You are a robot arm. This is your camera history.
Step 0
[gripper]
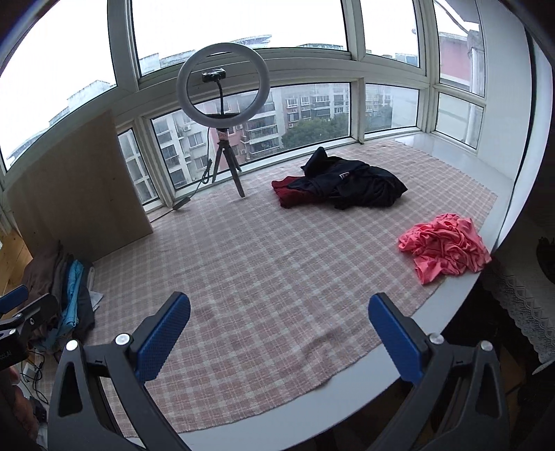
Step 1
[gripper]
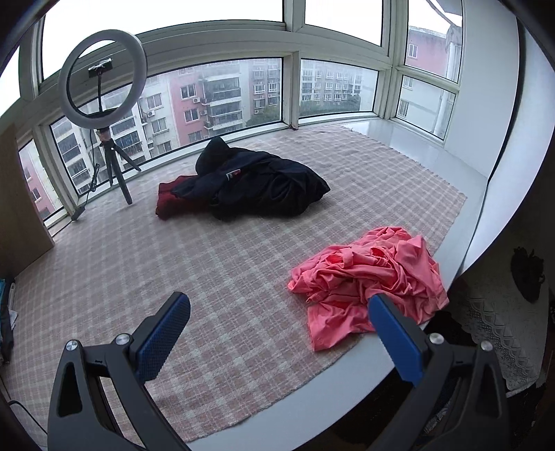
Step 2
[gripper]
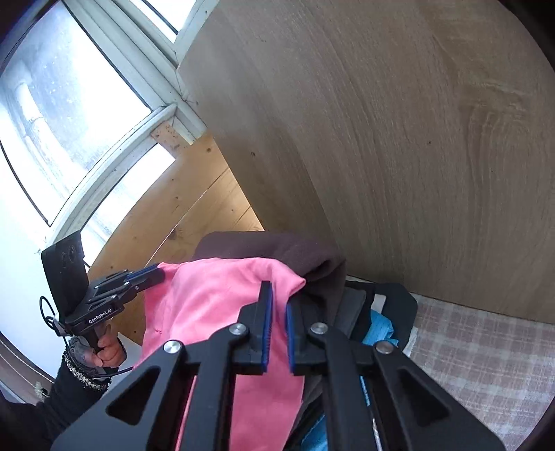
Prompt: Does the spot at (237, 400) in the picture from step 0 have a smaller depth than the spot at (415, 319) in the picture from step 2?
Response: nope

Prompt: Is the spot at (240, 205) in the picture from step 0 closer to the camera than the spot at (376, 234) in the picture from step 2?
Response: nope

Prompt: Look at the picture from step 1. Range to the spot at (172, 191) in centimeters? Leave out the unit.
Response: 45.1

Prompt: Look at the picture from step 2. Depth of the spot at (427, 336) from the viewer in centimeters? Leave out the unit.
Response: 17.5

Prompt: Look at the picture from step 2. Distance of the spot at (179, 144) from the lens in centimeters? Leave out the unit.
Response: 40.1

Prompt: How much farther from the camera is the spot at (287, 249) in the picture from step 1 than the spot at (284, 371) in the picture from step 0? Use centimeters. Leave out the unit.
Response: 9.6

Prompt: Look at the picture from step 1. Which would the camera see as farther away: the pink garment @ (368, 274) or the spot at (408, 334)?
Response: pink garment @ (368, 274)

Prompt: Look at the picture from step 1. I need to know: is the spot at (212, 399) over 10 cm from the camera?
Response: yep

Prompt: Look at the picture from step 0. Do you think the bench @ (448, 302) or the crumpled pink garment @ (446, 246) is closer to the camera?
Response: bench

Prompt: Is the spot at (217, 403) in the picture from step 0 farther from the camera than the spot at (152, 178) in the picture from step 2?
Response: nope

